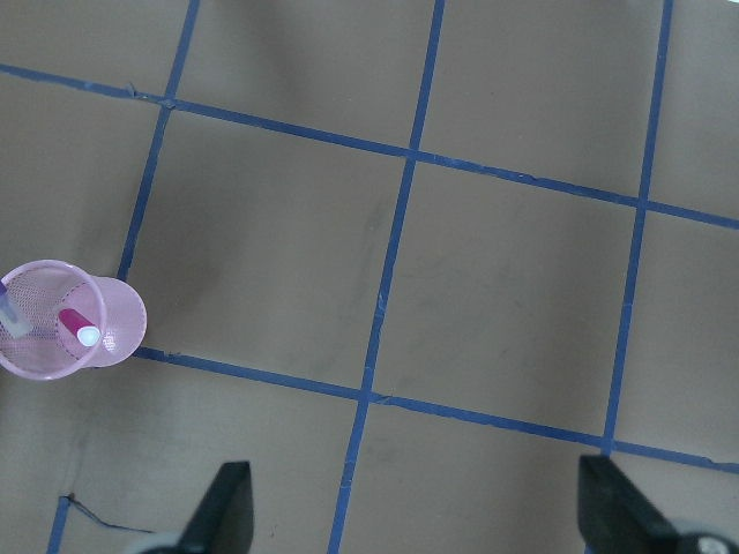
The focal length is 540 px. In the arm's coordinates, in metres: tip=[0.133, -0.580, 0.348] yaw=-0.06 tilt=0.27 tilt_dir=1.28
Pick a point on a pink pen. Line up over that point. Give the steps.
Pink pen: pixel (86, 337)
Spot straight below the gripper: (363, 395)
Gap right in the image ≈ -0.205 m
Gap up in the image ≈ 0.054 m
Image right, in the arm's axes = (cos(yaw), sin(yaw)) = (cos(-0.06), sin(-0.06)) = (0.998, -0.060)
Image up, in the arm's axes = (-sin(yaw), cos(yaw)) = (0.060, 0.998)
Move = gap right * image right + gap up * image up = -0.205 * (0.998, -0.060) + 0.054 * (0.060, 0.998) = (-0.201, 0.066) m
New position = tip + move = (0.133, -0.580) + (-0.201, 0.066) = (-0.068, -0.514) m
Distance to move = sqrt((-0.201)^2 + 0.066^2) = 0.212 m
Lined up already (within 0.02 m)? 0.212 >= 0.02, so no
